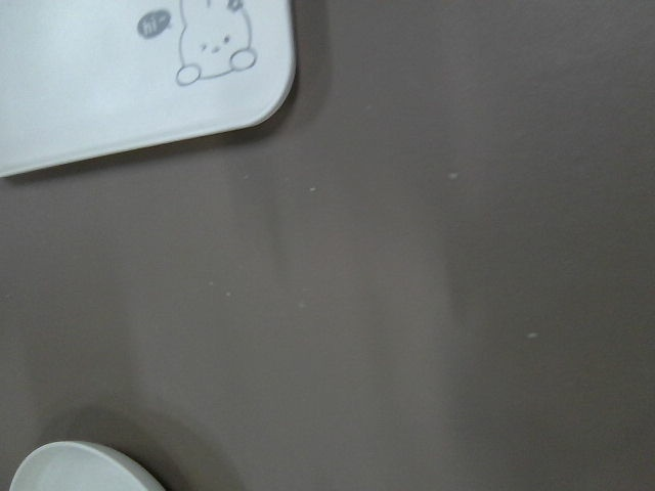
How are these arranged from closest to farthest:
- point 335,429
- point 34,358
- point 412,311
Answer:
point 412,311 < point 335,429 < point 34,358

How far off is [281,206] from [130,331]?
155 mm

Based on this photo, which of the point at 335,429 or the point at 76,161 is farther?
the point at 76,161

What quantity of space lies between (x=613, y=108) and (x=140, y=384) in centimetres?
33.4

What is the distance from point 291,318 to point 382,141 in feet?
0.382

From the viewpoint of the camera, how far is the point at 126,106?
31.2 cm

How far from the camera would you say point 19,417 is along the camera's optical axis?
0.403 meters

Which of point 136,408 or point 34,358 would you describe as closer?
point 136,408

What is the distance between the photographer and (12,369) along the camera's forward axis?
402 mm

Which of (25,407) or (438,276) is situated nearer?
(438,276)

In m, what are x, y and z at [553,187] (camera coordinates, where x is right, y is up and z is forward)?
(0.105, 0.026, 0.221)

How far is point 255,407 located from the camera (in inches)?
11.87

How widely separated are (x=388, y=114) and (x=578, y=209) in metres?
0.104

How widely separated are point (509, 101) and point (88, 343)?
0.333 m

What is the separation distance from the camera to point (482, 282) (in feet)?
0.782

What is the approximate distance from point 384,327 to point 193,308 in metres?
0.131

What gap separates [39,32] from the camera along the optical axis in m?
0.343

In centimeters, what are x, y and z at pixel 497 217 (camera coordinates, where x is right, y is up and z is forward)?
(8.3, 1.3, 23.3)

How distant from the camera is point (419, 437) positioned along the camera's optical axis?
259 mm

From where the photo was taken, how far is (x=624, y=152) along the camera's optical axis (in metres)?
0.208

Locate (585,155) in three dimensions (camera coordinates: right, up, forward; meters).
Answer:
(0.117, 0.040, 0.215)

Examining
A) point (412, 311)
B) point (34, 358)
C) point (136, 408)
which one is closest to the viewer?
point (412, 311)

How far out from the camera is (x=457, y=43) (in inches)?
9.17
